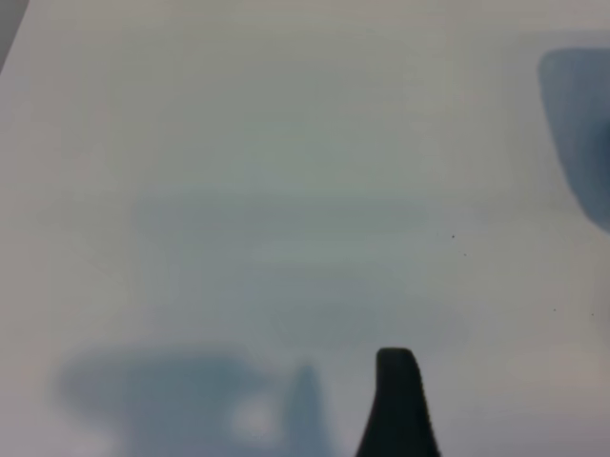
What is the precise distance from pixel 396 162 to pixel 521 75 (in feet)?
0.517

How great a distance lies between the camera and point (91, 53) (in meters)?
0.449

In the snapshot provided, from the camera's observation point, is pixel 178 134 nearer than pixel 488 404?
No

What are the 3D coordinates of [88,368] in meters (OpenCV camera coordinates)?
(-0.139, 0.096, 0.310)

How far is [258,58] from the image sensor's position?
452 mm

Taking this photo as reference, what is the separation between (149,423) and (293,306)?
111 mm

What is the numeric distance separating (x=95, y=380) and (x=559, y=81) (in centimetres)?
44.6

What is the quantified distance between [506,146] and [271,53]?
0.224m

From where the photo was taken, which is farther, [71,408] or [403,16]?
[403,16]

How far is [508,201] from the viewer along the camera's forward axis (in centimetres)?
38.2

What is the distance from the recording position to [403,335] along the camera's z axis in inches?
12.79

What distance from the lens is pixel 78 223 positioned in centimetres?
36.4

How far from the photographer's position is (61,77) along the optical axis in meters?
0.435

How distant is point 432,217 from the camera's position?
372 mm

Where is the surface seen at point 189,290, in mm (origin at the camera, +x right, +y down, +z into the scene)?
(-83, 51, 338)

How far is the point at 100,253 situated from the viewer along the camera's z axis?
0.351 meters

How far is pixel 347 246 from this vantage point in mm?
358

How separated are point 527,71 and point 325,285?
28.4 centimetres

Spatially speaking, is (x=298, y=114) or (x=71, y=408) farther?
(x=298, y=114)

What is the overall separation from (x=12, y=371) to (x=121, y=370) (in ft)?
0.219

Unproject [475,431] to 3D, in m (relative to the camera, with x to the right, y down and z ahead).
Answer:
(0.098, 0.129, 0.295)
